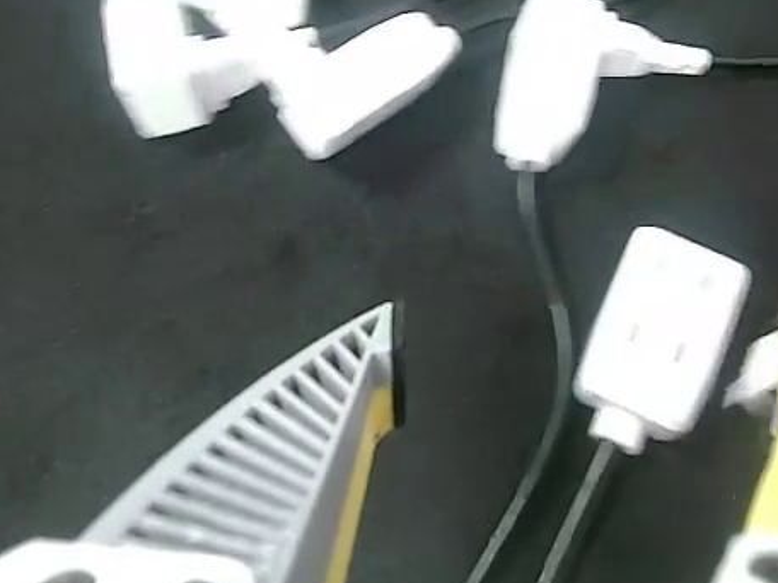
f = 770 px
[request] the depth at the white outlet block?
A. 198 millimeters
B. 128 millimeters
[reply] A.
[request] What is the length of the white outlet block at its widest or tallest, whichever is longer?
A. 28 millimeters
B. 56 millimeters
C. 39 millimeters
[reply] B.
